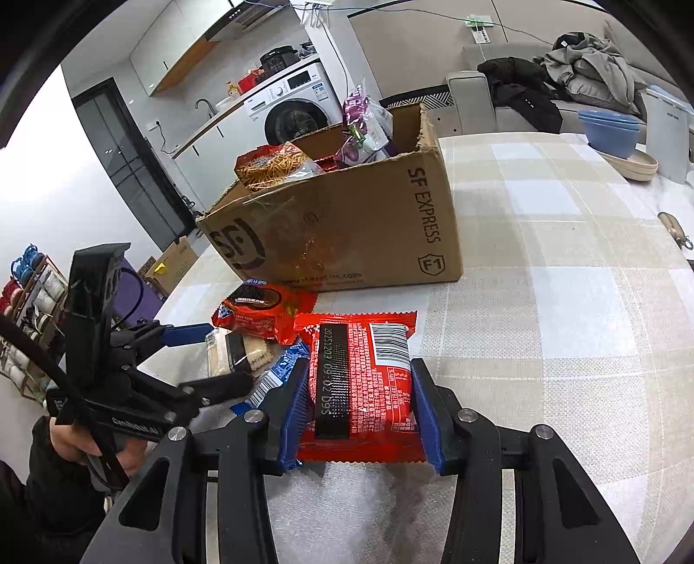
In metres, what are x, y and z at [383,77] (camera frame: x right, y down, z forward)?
(0.206, -1.925, 1.695)

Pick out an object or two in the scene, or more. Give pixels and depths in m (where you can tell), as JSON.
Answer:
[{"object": "blue bowl", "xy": [607, 130]}, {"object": "checked cloth", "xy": [564, 304], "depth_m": 0.148}, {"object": "red snack packet", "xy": [360, 382], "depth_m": 0.100}]

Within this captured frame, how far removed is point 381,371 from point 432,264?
10.9cm

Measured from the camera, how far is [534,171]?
272mm

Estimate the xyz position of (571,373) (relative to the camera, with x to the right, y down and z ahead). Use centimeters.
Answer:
(12.7, 4.4, 11.8)

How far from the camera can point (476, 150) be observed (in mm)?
366

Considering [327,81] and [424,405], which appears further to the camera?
[327,81]

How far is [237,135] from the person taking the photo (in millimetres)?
1863

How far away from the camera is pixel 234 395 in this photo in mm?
176

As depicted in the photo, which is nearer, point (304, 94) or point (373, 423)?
point (373, 423)

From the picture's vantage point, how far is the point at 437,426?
7.2cm

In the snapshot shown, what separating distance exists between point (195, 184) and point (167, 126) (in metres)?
0.88

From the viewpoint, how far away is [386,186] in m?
0.15

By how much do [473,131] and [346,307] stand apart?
142.1cm

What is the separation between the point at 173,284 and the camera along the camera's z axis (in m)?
1.38

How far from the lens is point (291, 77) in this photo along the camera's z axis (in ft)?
4.58

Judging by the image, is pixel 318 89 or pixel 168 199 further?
pixel 168 199

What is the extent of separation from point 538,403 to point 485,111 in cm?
147.8
